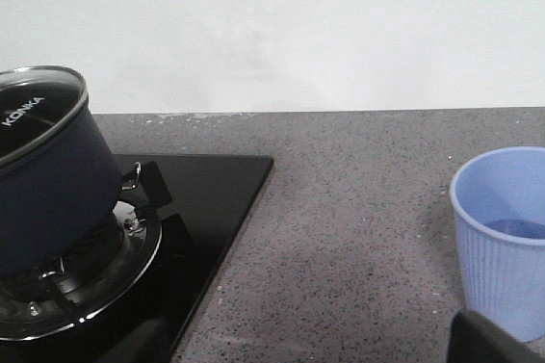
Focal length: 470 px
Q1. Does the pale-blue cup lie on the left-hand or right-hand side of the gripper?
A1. right

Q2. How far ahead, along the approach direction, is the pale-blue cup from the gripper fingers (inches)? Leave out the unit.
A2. 6.4

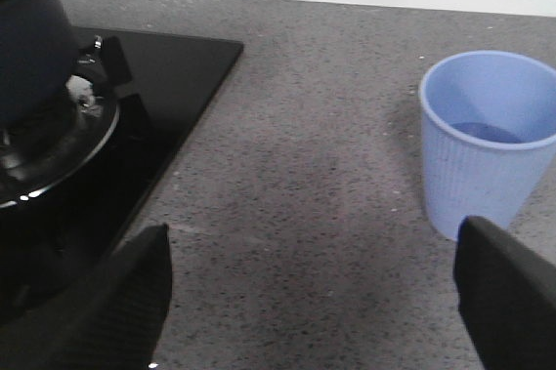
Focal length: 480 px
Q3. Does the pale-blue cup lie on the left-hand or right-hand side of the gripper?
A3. right

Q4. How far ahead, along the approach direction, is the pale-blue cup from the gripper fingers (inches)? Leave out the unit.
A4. 6.7

